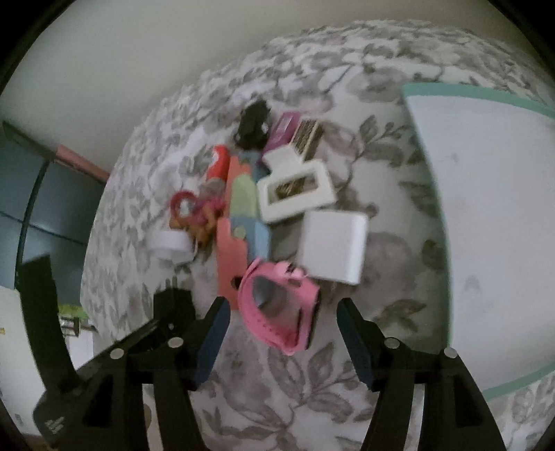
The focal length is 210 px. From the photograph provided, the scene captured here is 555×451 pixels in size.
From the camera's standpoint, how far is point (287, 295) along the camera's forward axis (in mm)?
153

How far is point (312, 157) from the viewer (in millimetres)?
171

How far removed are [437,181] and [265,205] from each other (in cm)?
12.8

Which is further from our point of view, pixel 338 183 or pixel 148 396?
pixel 148 396

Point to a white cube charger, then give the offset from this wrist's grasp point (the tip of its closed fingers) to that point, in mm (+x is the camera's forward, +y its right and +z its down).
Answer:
(333, 246), offset (-8, 29, -35)

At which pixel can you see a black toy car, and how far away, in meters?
(253, 125), 0.185 meters

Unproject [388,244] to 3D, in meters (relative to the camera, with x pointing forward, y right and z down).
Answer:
(0.131, 0.072, 0.000)

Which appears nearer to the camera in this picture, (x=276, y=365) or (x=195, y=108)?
(x=276, y=365)

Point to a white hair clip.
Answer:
(295, 194)

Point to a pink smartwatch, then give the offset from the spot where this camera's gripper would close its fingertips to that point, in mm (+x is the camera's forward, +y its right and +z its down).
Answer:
(281, 305), offset (23, -1, 8)

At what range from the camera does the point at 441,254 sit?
0.11 m

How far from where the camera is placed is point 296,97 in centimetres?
20.7

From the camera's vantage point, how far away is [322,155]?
0.17 meters

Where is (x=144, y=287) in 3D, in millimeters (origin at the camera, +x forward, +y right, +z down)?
(242, -185, 58)

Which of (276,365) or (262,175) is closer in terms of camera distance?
(276,365)

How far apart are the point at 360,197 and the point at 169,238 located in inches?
6.55

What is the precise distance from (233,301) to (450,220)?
0.537 ft

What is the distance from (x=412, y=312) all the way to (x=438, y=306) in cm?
1.8

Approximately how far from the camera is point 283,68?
24.1cm

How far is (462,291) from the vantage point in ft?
0.32

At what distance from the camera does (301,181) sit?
0.551 feet
